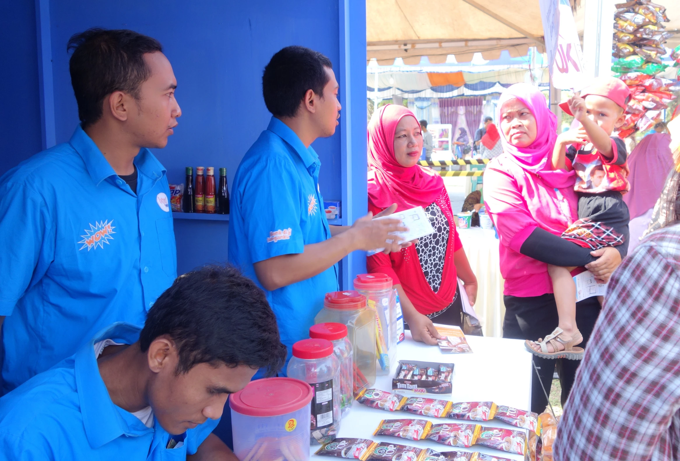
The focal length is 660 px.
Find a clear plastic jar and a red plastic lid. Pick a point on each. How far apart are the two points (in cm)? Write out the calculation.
Clear plastic jar: at (322, 384), depth ≈ 117.7 cm
Red plastic lid: at (271, 397), depth ≈ 110.2 cm
Gap in the image plane ≈ 8.3 cm
Depth gap = 117.7 - 110.2 = 7.5 cm
Distance = √(gap in the image plane² + depth gap²) = √(8.3² + 7.5²) = 11.2 cm
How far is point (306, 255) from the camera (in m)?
1.39
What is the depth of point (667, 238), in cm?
88.6
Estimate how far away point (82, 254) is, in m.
1.32
